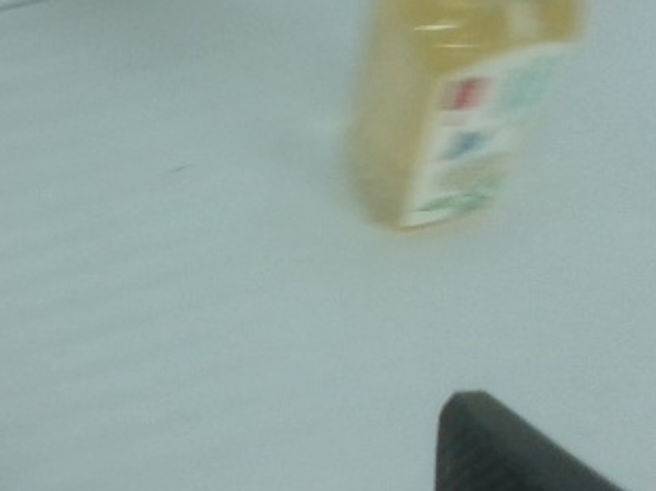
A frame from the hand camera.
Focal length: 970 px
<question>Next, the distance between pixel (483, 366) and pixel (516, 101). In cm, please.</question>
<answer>As the crow flies, pixel (483, 366) to pixel (516, 101) is 11.3 cm.</answer>
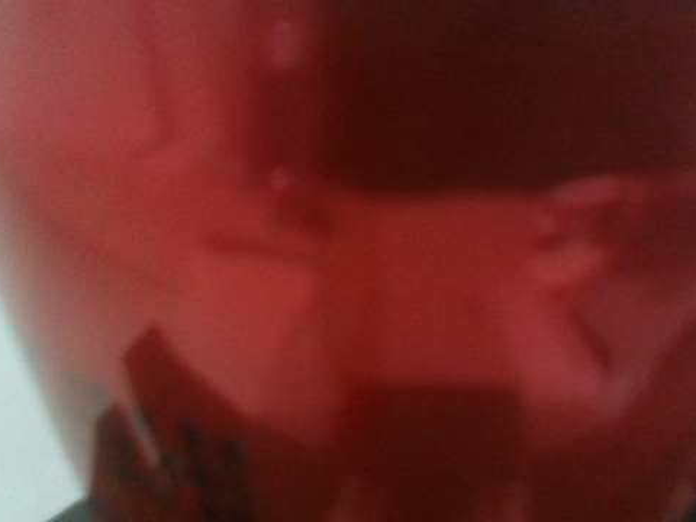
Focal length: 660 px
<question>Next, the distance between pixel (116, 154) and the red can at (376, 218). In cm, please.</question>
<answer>As the crow flies, pixel (116, 154) to the red can at (376, 218) is 9.0 cm.</answer>
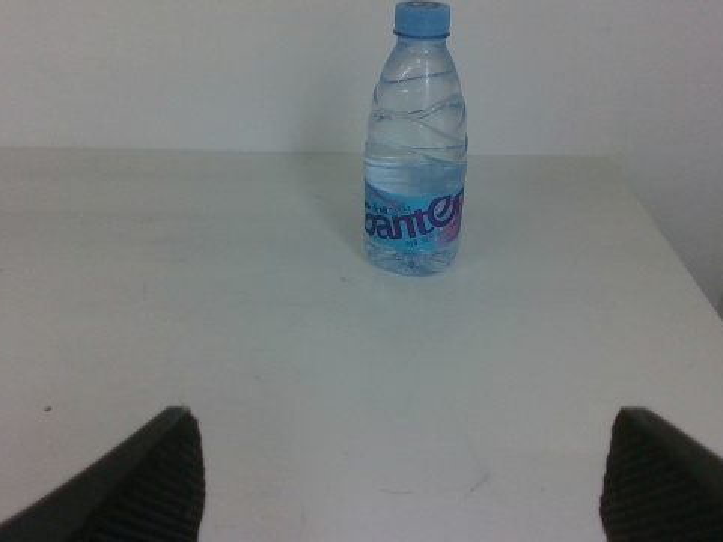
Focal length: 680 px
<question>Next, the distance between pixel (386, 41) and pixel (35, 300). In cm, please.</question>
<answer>As the crow flies, pixel (386, 41) to pixel (35, 300) is 35.1 cm.</answer>
